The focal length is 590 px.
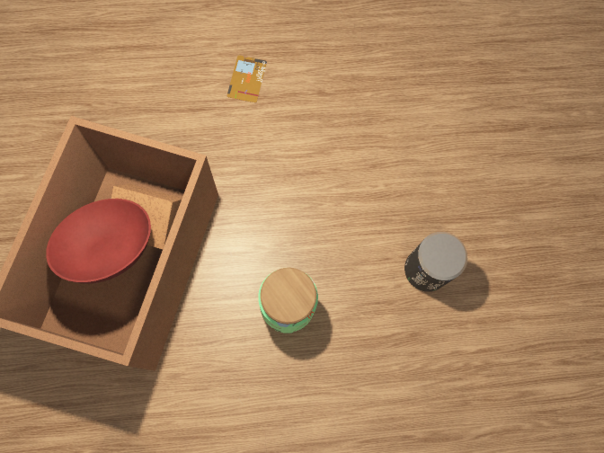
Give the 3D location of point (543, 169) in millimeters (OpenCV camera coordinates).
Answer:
(425, -100, 1027)

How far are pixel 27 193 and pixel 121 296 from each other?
0.239m

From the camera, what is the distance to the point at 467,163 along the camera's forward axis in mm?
1025

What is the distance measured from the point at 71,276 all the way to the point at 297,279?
12.30 inches

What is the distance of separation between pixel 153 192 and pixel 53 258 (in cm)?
16.9

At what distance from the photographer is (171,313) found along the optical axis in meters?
0.904

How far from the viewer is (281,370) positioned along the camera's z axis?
919mm

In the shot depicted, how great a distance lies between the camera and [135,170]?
96.5cm

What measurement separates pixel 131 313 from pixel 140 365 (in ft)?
0.457

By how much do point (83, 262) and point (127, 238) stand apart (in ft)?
0.226

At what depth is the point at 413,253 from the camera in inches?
35.73

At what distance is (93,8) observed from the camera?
1.082m

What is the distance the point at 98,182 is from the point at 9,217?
15.4 centimetres

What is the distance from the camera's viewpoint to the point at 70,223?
2.850 feet

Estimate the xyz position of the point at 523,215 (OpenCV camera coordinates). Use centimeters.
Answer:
(38.0, -1.9, 100.3)

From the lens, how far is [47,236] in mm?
854

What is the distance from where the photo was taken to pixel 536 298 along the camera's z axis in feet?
3.162

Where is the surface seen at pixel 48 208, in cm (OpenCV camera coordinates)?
(-35.4, -2.6, 83.3)
